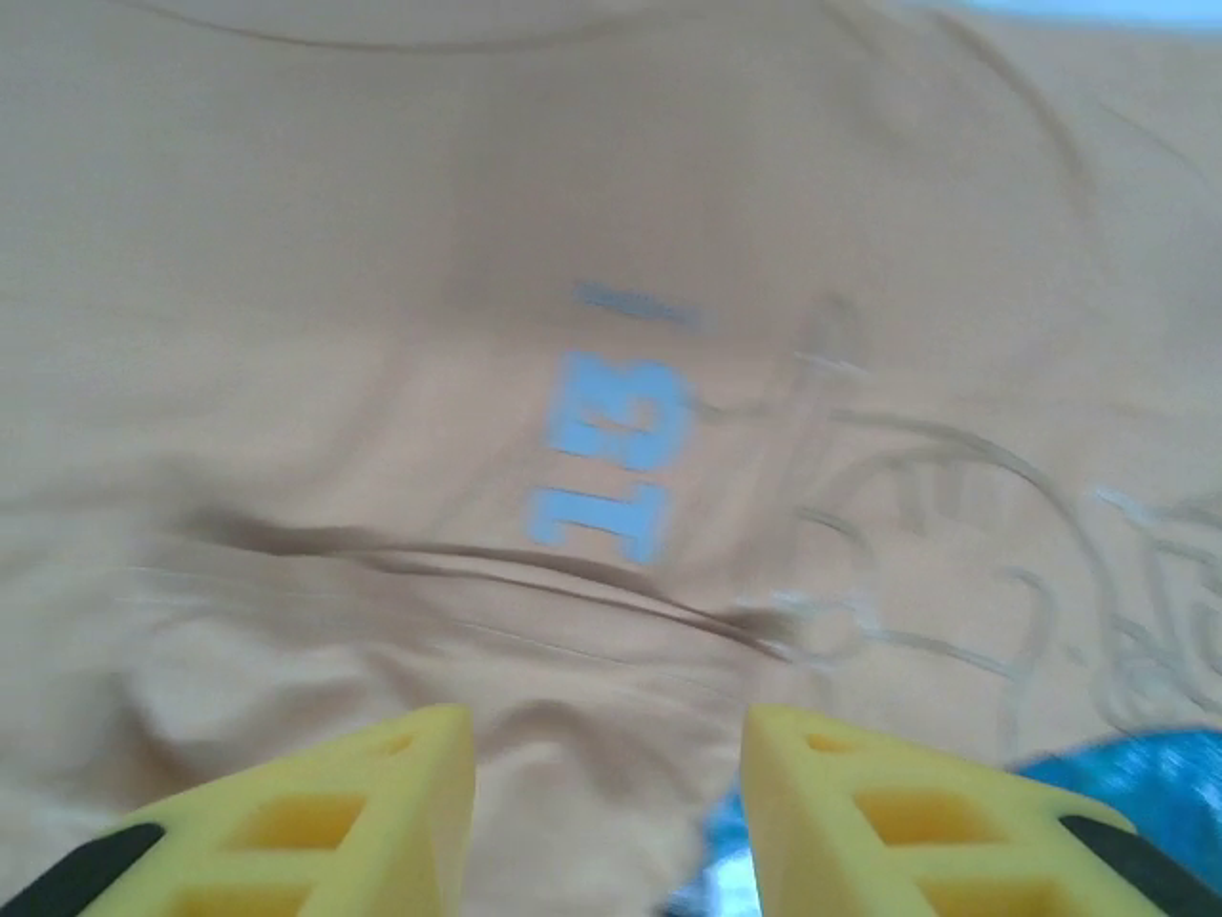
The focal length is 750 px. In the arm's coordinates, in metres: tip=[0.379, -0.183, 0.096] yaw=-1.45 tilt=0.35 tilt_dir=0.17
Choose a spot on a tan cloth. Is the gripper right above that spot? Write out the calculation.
Tan cloth: at (608, 386)
Spot straight below the gripper: (609, 581)
Gap right in the picture ≈ 0.000 m
Gap up in the picture ≈ 0.043 m
Picture right, in the arm's axes = (cos(yaw), sin(yaw)) = (cos(-1.45), sin(-1.45)) = (0.121, -0.993)
Picture up, in the arm's axes = (-sin(yaw), cos(yaw)) = (0.993, 0.121)
Move = gap right · picture right + gap up · picture up = 0.000 · (0.121, -0.993) + 0.043 · (0.993, 0.121) = (0.043, 0.005) m
Goal = tip + move = (0.379, -0.183) + (0.043, 0.005) = (0.422, -0.178) m
Distance to move = √(0.043² + 0.005²) = 0.043 m
Lined up (within 0.02 m)? 0.043 ≥ 0.02, so no
